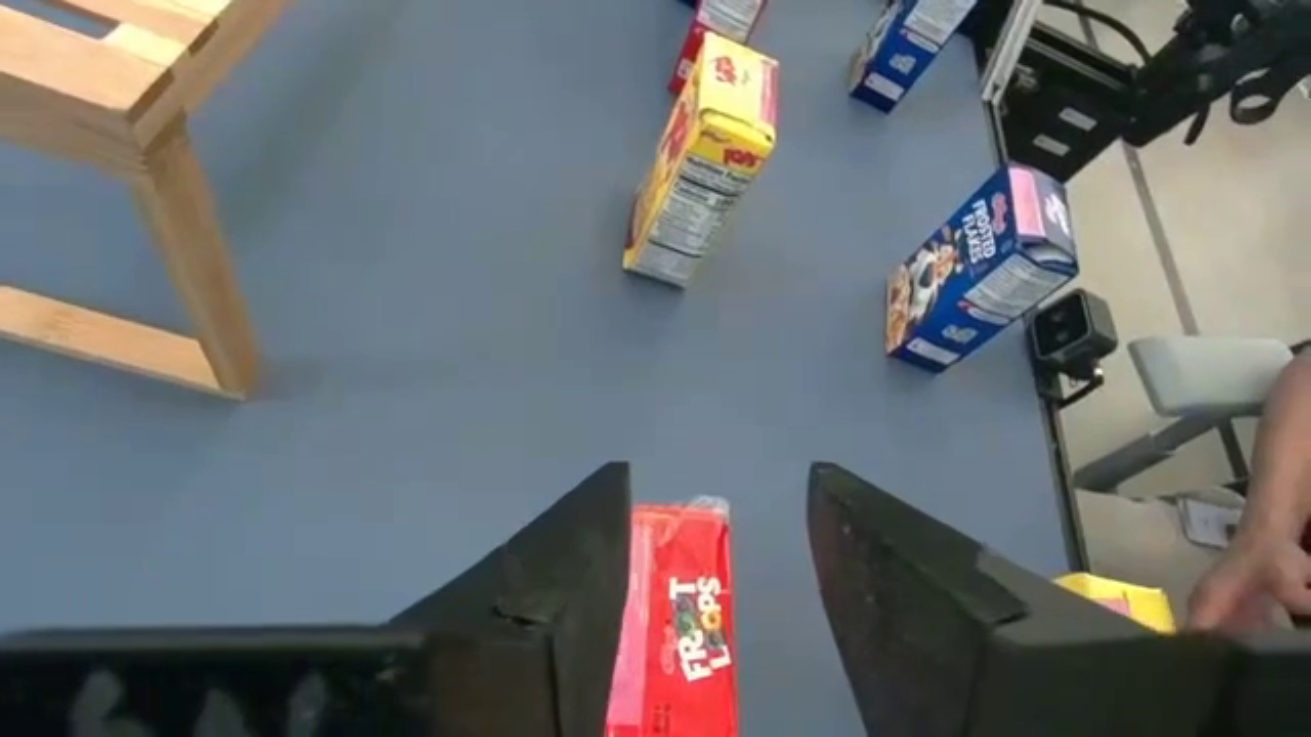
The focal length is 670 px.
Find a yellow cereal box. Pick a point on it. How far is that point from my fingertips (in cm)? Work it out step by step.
Where the fingertips would meet: pixel (722, 491), depth ≈ 11.0 cm
Yellow cereal box: pixel (717, 144), depth ≈ 31.4 cm
Forward = object depth - fingertip depth = 31.4 - 11.0 = 20.4 cm
Right of the fingertips ≈ 1.7 cm
Down from the fingertips ≈ -12.8 cm
Total distance = √(forward² + right² + down²) = √(20.4² + 1.7² + (-12.8)²) = 24.1 cm
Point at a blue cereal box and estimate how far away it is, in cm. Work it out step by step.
Location: (994, 258)
Edges: (885, 336), (1065, 201)
Span in the image = √((1065 - 885)² + (336 - 201)²) = 225 px
Physical span ≈ 13.0 cm
Depth = focal length · physical span / span in the image = 670 · 13.0 / 225 = 38.7 cm
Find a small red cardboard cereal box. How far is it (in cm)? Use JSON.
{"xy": [677, 674], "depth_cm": 19.3}
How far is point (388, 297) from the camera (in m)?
0.340
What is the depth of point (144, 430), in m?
0.279
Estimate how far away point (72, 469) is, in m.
0.263
